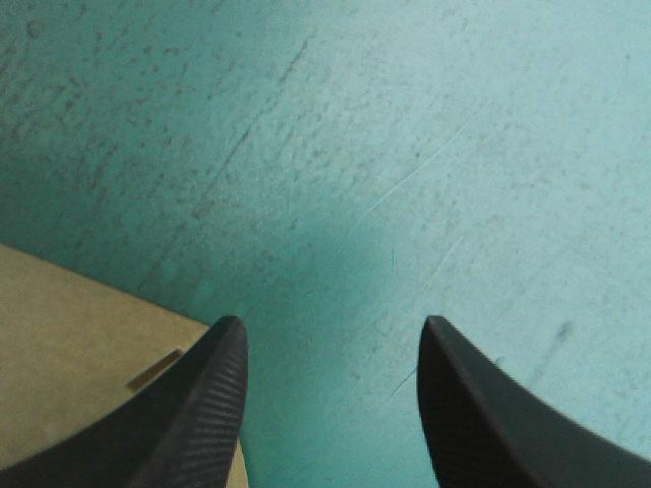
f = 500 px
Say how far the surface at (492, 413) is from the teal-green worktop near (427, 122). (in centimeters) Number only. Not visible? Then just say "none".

19.7

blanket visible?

No

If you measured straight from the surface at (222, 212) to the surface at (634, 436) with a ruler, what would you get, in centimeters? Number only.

24.3

